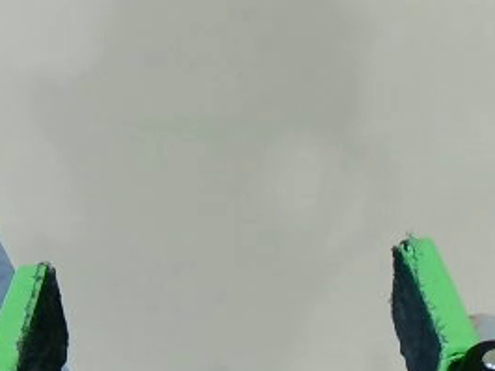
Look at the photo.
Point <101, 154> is 0.0 cm above the table.
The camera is 29.3 cm above the table.
